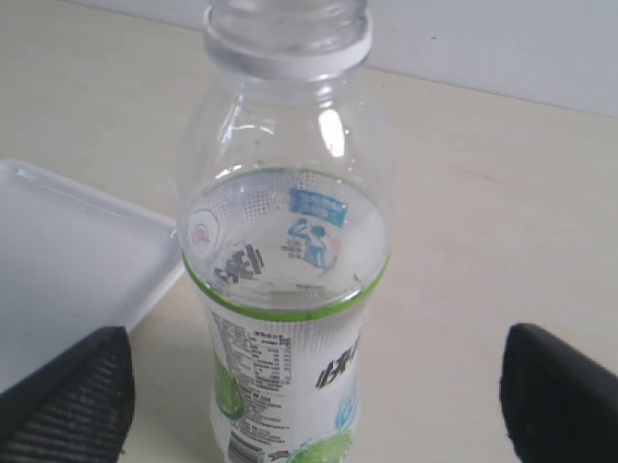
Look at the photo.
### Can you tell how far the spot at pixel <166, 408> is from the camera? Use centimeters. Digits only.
28.7

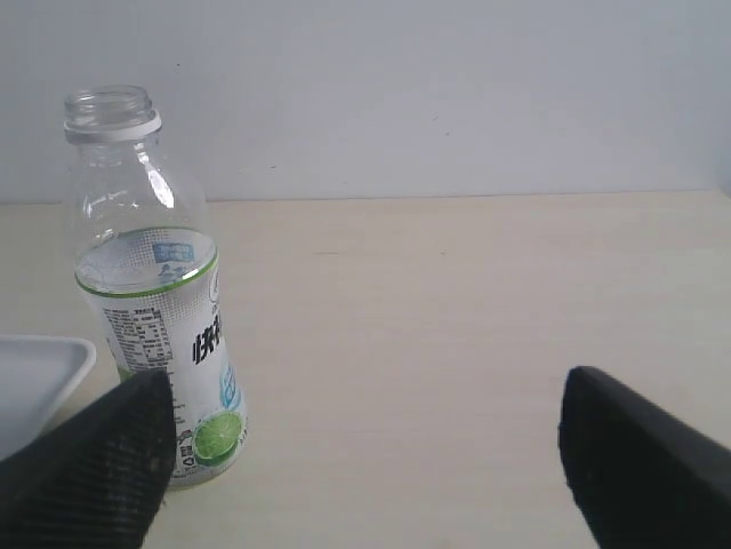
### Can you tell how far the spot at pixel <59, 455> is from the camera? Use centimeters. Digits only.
7.5

